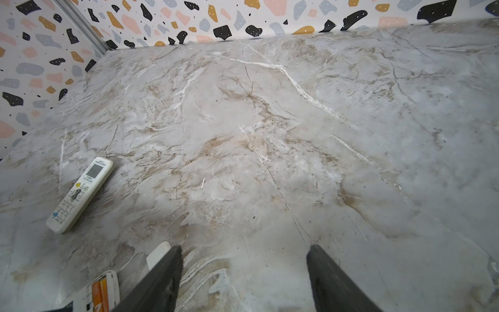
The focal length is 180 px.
**With y measured upward from the image's bottom edge, which of the open remote at (113, 286) or the keypad remote at (79, 194) comes first when sorting by y ascending? Answer in JSON.**
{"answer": "the open remote"}

**With x increasing rightward, is the step dx from the image centre to the keypad remote at (79, 194) positive? Answer in JSON.**
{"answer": "no"}

**If the wrist camera were remounted upside down, on which side of the gripper would the open remote at (113, 286) show up in its photos, left or right? Answer in JSON.**
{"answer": "right"}

